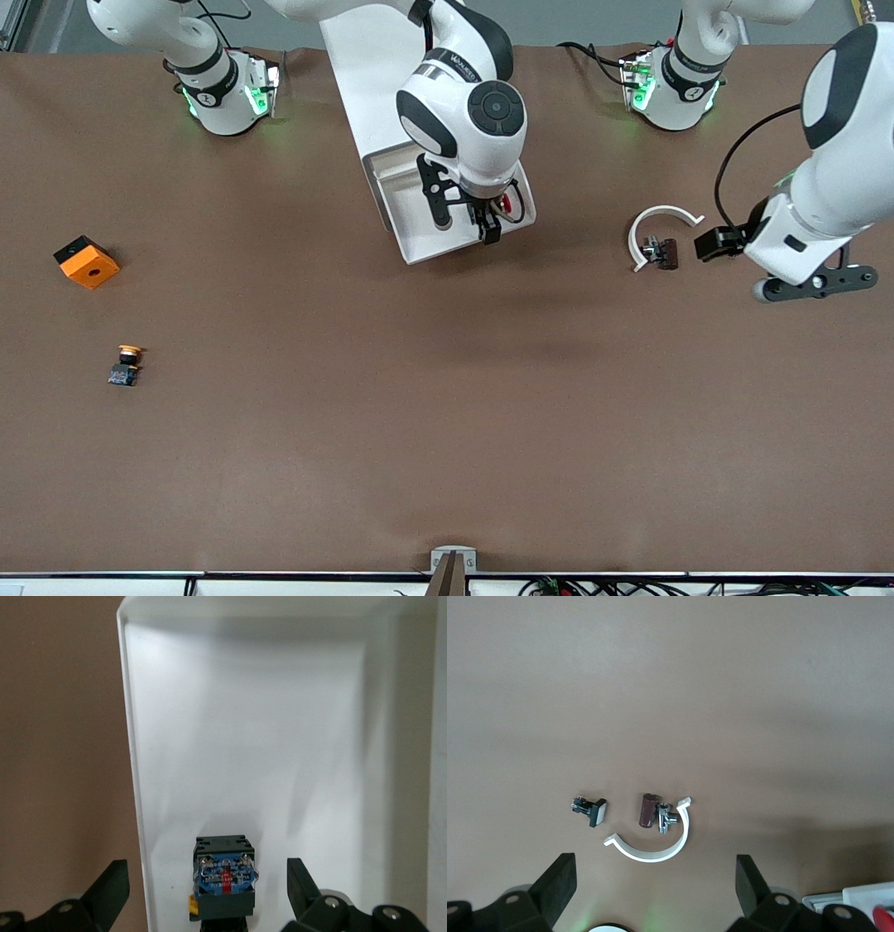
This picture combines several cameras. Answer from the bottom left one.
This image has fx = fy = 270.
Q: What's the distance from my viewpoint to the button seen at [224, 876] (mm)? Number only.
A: 154
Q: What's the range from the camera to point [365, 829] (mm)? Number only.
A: 194
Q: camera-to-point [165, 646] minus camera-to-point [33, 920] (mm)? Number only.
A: 56
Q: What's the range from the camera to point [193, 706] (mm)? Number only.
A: 167
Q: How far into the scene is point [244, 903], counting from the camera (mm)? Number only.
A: 156
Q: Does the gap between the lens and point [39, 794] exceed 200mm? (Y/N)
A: Y
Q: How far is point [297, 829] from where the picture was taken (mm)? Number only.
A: 187
